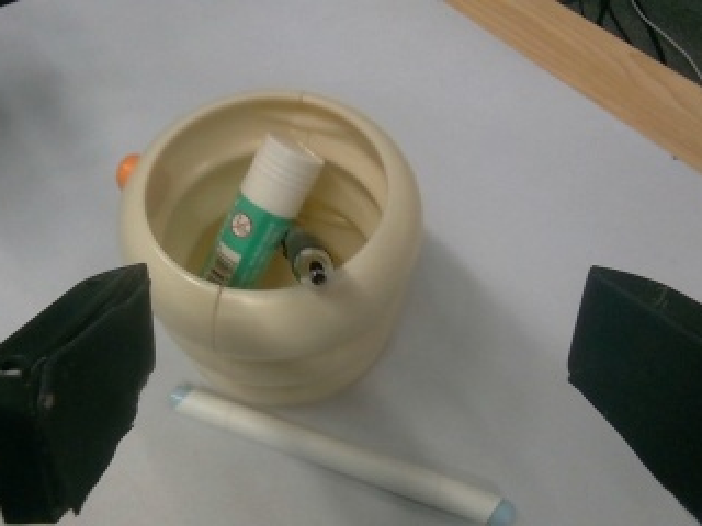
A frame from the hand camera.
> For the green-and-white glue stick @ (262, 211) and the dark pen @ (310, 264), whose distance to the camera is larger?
That would be the green-and-white glue stick.
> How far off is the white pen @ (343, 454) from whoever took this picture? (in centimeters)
I'd estimate 19.6 cm.
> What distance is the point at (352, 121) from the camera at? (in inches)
It's about 6.6 in away.
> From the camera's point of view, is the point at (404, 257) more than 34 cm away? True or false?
False.
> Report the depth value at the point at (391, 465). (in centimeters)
The camera is 19.5 cm from the point at (391, 465).
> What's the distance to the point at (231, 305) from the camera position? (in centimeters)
Its depth is about 13.2 cm.
